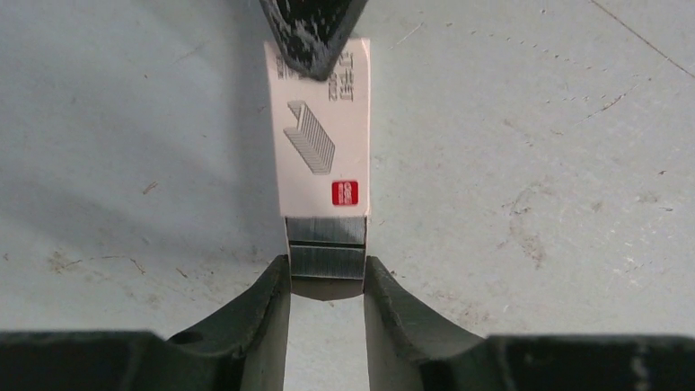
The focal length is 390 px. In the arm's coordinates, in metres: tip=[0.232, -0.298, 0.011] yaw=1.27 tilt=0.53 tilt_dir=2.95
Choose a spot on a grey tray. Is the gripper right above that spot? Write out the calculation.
Grey tray: pixel (325, 242)
Spot straight below the gripper: (328, 262)
Error right in the image ≈ 0.000 m
Error up in the image ≈ 0.015 m
Image right, in the arm's axes = (cos(yaw), sin(yaw)) = (cos(1.27), sin(1.27)) = (0.296, 0.955)
Image up, in the arm's axes = (-sin(yaw), cos(yaw)) = (-0.955, 0.296)
Move = error right · image right + error up · image up = 0.000 · (0.296, 0.955) + 0.015 · (-0.955, 0.296) = (-0.014, 0.004) m
New position = tip + move = (0.232, -0.298) + (-0.014, 0.004) = (0.218, -0.294) m
Length of the move = √((-0.014)² + 0.004²) = 0.015 m
Lined up (within 0.02 m)? 0.015 < 0.02, so yes
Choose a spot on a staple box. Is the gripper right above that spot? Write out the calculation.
Staple box: pixel (319, 117)
Spot straight below the gripper: (328, 262)
Error right in the image ≈ -0.001 m
Error up in the image ≈ 0.056 m
Image right, in the arm's axes = (cos(yaw), sin(yaw)) = (cos(1.27), sin(1.27)) = (0.296, 0.955)
Image up, in the arm's axes = (-sin(yaw), cos(yaw)) = (-0.955, 0.296)
Move = error right · image right + error up · image up = -0.001 · (0.296, 0.955) + 0.056 · (-0.955, 0.296) = (-0.054, 0.016) m
New position = tip + move = (0.232, -0.298) + (-0.054, 0.016) = (0.178, -0.282) m
Length of the move = √((-0.054)² + 0.016²) = 0.056 m
Lined up (within 0.02 m)? 0.056 ≥ 0.02, so no
